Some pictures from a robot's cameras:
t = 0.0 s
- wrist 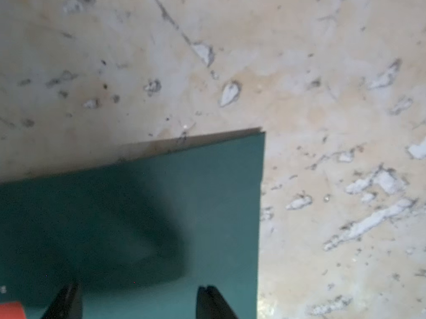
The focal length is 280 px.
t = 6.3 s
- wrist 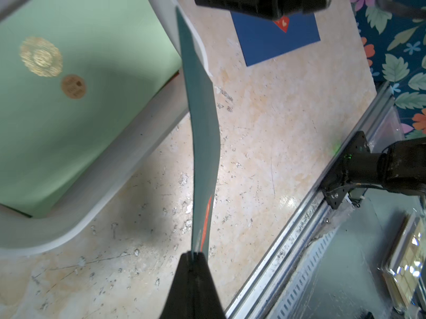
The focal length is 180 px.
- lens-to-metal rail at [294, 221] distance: 0.368 metres
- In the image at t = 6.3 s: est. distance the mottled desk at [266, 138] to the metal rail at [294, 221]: 0.167 metres
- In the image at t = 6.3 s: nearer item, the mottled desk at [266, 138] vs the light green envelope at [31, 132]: the light green envelope
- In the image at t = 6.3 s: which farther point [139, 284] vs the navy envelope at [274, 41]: the navy envelope at [274, 41]
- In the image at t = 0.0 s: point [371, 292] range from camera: 0.158 metres
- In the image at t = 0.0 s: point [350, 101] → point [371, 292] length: 0.092 metres
